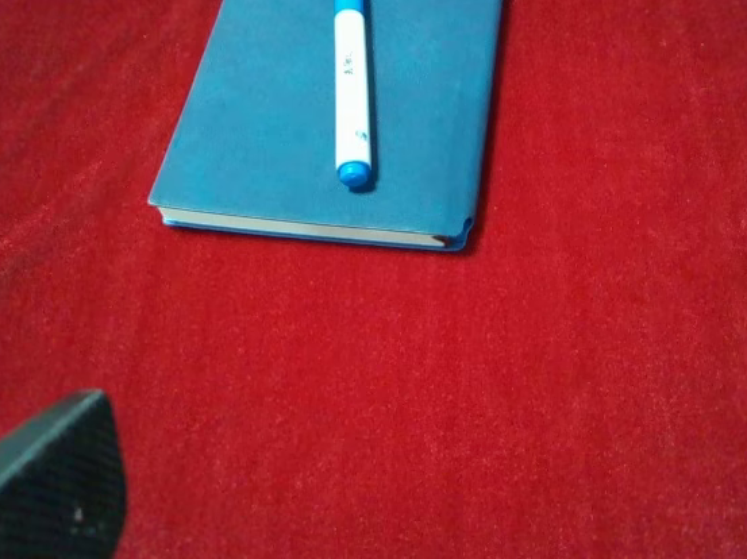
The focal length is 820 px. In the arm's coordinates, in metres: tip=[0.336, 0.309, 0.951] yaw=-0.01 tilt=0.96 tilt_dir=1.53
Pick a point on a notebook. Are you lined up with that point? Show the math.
Notebook: pixel (420, 73)
Spot straight below the gripper: below the picture
Gap right in the picture: about 0.002 m
Gap up in the picture: about 0.256 m
Picture right, in the arm's axes = (cos(yaw), sin(yaw)) = (cos(-0.01), sin(-0.01)) = (1.000, -0.010)
Picture up, in the arm's axes = (-sin(yaw), cos(yaw)) = (0.010, 1.000)
Move = gap right * picture right + gap up * picture up = 0.002 * (1.000, -0.010) + 0.256 * (0.010, 1.000) = (0.005, 0.256) m
Target = tip + move = (0.336, 0.309) + (0.005, 0.256) = (0.341, 0.565) m
Distance to move = sqrt(0.005^2 + 0.256^2) = 0.256 m
Lined up (within 0.02 m)? 0.256 >= 0.02, so no
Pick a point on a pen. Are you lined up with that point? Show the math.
Pen: pixel (350, 73)
Spot straight below the gripper: below the picture
Gap right in the picture: about -0.032 m
Gap up in the picture: about 0.244 m
Picture right, in the arm's axes = (cos(yaw), sin(yaw)) = (cos(-0.01), sin(-0.01)) = (1.000, -0.010)
Picture up, in the arm's axes = (-sin(yaw), cos(yaw)) = (0.010, 1.000)
Move = gap right * picture right + gap up * picture up = -0.032 * (1.000, -0.010) + 0.244 * (0.010, 1.000) = (-0.030, 0.244) m
Target = tip + move = (0.336, 0.309) + (-0.030, 0.244) = (0.306, 0.553) m
Distance to move = sqrt((-0.030)^2 + 0.244^2) = 0.246 m
Lined up (within 0.02 m)? 0.246 >= 0.02, so no
